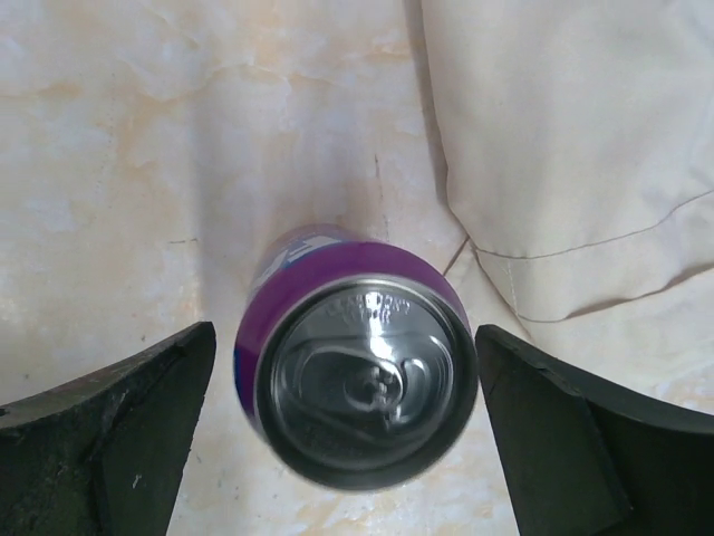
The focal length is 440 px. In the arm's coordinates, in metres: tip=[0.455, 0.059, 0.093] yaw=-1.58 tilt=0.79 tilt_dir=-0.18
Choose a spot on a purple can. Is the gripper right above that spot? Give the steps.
Purple can: at (355, 367)
Going straight down, the gripper lands at: (345, 331)
Offset right in the image ≈ -0.005 m, after correcting for the viewing angle (in raw pixels, the point is right of the landing spot)
Offset up in the image ≈ 0.003 m
Image right, in the arm's axes = (cos(yaw), sin(yaw)) = (cos(-1.58), sin(-1.58)) = (-0.009, -1.000)
Image up, in the arm's axes = (-sin(yaw), cos(yaw)) = (1.000, -0.009)
Move = offset right × image right + offset up × image up = -0.005 × (-0.009, -1.000) + 0.003 × (1.000, -0.009) = (0.003, 0.005) m
Goal = tip + move = (0.455, 0.059) + (0.003, 0.005) = (0.458, 0.064) m
Distance to move = √(0.003² + 0.005²) = 0.006 m
Lined up (within 0.02 m)? 0.006 < 0.02, so yes
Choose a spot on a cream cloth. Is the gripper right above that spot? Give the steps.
Cream cloth: at (576, 111)
Going straight down, the gripper lands at: (345, 331)
Offset right in the image ≈ 0.097 m
Offset up in the image ≈ 0.083 m
Image right, in the arm's axes = (cos(yaw), sin(yaw)) = (cos(-1.58), sin(-1.58)) = (-0.009, -1.000)
Image up, in the arm's axes = (-sin(yaw), cos(yaw)) = (1.000, -0.009)
Move = offset right × image right + offset up × image up = 0.097 × (-0.009, -1.000) + 0.083 × (1.000, -0.009) = (0.082, -0.098) m
Goal = tip + move = (0.455, 0.059) + (0.082, -0.098) = (0.537, -0.039) m
Distance to move = √(0.082² + (-0.098)²) = 0.128 m
Lined up (within 0.02 m)? 0.128 ≥ 0.02, so no
